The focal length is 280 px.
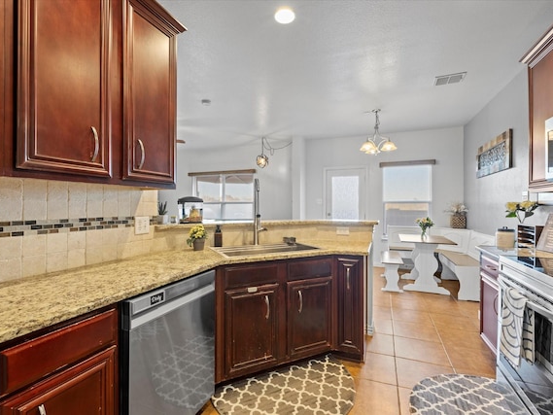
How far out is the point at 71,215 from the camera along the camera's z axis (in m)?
1.52

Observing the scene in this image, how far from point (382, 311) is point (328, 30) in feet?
9.81

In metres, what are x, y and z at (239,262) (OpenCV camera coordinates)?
(-0.25, 0.37, 1.85)

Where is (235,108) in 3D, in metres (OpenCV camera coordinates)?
(-0.62, -1.51, 4.21)

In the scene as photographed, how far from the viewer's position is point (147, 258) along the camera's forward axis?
6.06 ft

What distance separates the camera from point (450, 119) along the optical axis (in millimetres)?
4728

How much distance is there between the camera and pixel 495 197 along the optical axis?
12.4ft

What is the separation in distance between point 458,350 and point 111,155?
9.94 feet

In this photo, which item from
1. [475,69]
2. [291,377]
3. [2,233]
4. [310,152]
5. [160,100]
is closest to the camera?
[2,233]

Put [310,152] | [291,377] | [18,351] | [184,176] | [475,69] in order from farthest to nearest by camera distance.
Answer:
[184,176] → [310,152] → [475,69] → [291,377] → [18,351]

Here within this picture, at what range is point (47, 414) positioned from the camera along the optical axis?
0.87 m

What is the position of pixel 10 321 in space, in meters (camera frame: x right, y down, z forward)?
(-0.81, 0.35, 0.83)

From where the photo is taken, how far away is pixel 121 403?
1.14m

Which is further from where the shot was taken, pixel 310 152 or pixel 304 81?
pixel 310 152

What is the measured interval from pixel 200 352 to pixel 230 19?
2.42 m

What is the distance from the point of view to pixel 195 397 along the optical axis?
157cm

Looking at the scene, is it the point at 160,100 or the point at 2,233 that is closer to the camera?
the point at 2,233

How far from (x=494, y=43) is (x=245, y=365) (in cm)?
347

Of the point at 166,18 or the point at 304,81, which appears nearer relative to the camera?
the point at 166,18

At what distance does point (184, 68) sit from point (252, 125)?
219 centimetres

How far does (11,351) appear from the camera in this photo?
2.59 ft

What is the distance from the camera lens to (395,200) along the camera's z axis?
18.4 feet

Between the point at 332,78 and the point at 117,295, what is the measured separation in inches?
121
